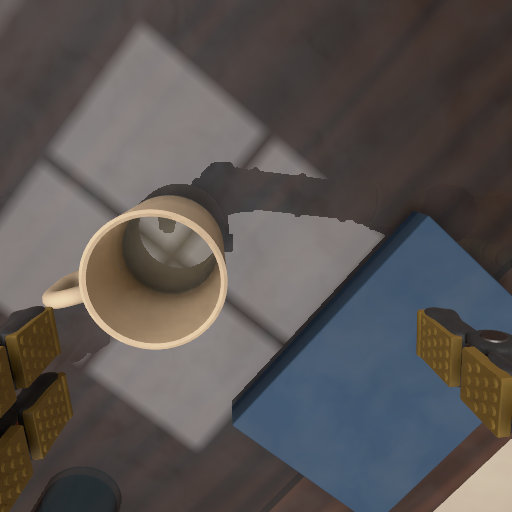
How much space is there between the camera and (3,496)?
119 millimetres

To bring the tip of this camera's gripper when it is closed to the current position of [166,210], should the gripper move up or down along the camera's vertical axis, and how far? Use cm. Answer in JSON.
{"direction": "up", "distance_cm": 6.0}

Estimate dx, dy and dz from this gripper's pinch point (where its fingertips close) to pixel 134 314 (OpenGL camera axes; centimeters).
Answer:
(-7.7, -0.6, -13.0)

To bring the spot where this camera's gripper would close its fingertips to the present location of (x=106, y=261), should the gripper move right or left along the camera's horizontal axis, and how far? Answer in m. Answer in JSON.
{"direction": "left", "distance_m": 0.096}

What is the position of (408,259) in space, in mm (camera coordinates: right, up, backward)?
(117, -3, -337)

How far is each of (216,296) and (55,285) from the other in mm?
109

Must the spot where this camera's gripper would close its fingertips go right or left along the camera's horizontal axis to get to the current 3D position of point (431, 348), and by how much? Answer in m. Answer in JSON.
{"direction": "right", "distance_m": 0.067}

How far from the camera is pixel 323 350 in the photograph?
1.150ft

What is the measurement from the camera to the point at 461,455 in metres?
0.42

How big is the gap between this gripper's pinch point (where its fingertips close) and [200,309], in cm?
13.3

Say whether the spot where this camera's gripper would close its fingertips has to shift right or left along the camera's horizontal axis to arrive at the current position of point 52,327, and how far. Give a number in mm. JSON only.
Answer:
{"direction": "left", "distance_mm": 67}

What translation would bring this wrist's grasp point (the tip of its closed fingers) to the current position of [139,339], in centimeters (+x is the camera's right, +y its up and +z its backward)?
(-6.6, -1.7, -10.2)

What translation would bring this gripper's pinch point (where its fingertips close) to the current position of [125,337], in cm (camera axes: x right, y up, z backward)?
(-7.3, -1.5, -9.8)

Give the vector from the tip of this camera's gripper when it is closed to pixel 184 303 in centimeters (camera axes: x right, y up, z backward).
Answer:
(-4.8, -0.1, -15.9)

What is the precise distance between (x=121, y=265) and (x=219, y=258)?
11.0cm

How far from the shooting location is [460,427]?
0.38 m

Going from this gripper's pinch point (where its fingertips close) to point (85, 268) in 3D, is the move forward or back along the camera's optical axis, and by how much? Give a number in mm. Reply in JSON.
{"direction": "forward", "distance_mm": 86}

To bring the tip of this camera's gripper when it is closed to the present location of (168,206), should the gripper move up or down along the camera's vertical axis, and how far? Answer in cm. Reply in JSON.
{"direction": "up", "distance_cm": 6.4}

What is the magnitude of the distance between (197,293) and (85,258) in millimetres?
102

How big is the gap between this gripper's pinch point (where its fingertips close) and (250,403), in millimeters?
214
